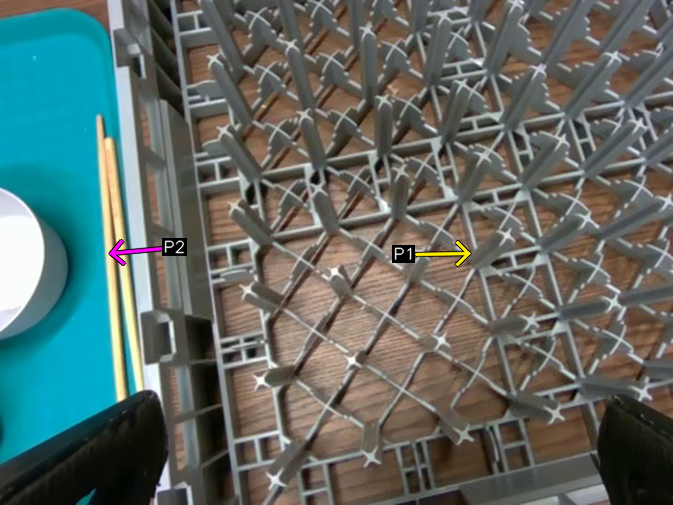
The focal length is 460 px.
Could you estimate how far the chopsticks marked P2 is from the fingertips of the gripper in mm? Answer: about 342mm
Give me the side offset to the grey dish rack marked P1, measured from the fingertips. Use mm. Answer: right: 67mm
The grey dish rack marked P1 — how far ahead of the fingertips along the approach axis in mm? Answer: about 248mm
